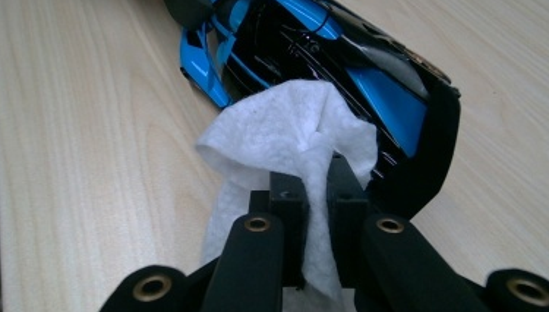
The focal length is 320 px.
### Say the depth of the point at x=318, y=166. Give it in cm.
about 8.9 centimeters

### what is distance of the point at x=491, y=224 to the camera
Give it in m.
about 0.139 meters

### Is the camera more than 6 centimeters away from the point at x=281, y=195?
yes

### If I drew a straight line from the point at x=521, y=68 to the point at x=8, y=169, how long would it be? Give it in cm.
about 28.7 centimeters

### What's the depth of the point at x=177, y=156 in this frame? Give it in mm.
about 148 millimeters

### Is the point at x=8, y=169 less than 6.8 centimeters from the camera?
no

